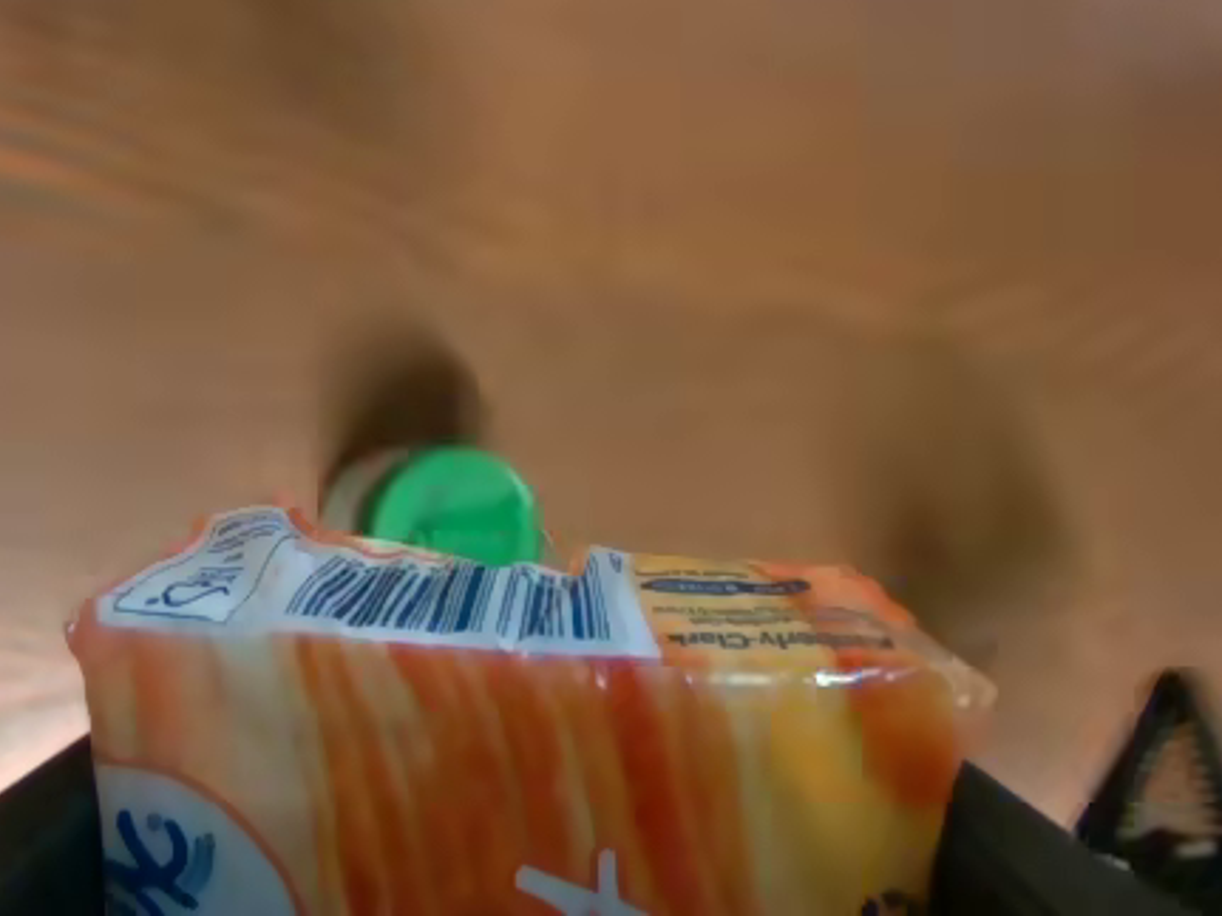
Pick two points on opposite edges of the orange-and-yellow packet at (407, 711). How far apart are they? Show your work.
Physical size: about 6.4 cm
Opposite edges: (92, 711), (965, 711)
Size in pixels = 965 - 92 = 873 px
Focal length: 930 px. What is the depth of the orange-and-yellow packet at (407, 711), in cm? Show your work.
Distance = focal length * physical size / size in pixels = 930 * 6.4 / 873 = 6.8 cm
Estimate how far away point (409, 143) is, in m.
0.417
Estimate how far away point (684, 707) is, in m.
0.064
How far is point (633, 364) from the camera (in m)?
0.460
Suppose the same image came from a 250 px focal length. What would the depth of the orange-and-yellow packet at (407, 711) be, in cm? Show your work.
Distance = focal length * physical size / size in pixels = 250 * 6.4 / 873 = 1.8 cm
